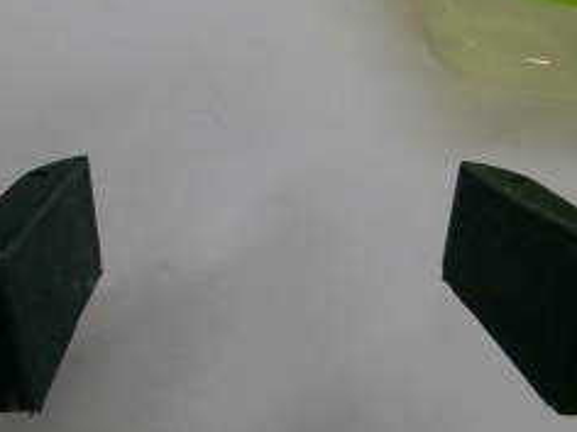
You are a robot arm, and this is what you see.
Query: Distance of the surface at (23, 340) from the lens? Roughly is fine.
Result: 7 cm
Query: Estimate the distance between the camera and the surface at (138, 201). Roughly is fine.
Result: 14 cm
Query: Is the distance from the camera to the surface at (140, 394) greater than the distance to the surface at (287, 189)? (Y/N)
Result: N
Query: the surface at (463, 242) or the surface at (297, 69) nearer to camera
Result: the surface at (463, 242)
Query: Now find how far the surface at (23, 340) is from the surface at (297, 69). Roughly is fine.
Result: 14 cm
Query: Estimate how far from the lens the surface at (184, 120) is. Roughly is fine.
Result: 16 cm
